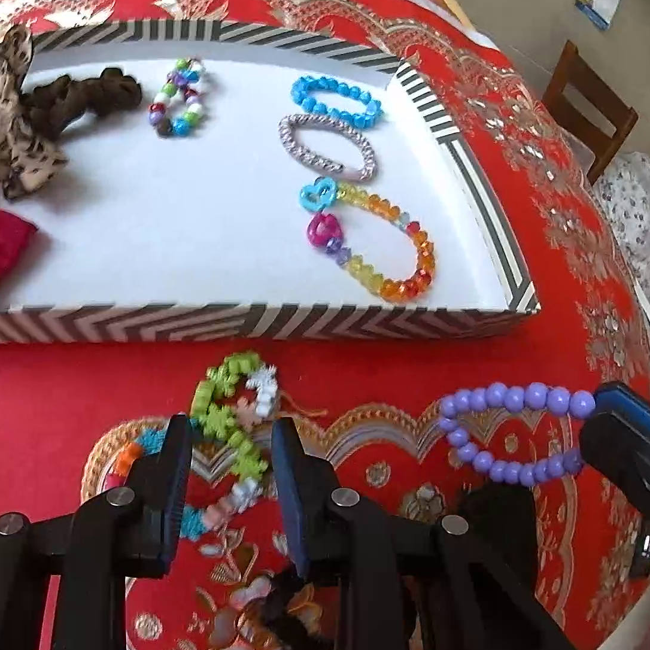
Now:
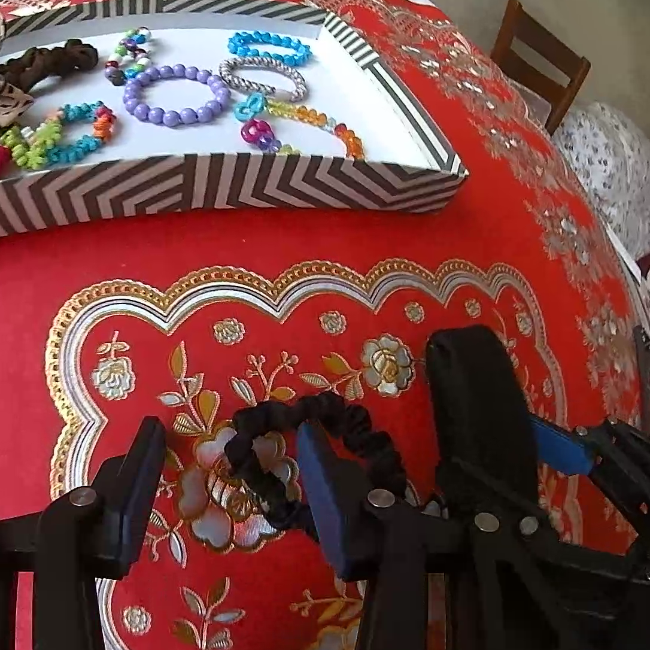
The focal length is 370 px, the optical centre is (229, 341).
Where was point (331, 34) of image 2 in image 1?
[405, 88]
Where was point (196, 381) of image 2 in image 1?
[236, 535]
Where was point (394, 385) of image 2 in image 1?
hidden
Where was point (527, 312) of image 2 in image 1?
[559, 438]
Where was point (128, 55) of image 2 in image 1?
[177, 95]
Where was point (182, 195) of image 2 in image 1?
[240, 331]
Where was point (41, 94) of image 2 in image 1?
[74, 137]
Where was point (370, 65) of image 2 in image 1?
[448, 140]
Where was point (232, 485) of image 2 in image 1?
[259, 625]
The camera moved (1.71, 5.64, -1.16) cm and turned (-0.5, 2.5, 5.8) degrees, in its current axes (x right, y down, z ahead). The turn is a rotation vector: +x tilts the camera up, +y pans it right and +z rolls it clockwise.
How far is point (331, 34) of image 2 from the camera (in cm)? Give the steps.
In image 1: (405, 88)
Lens distortion: too large to triangulate
Depth by eye ≈ 22.9 cm
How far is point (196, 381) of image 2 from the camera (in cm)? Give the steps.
In image 1: (236, 535)
Lens distortion: too large to triangulate
Depth by eye ≈ 13.8 cm
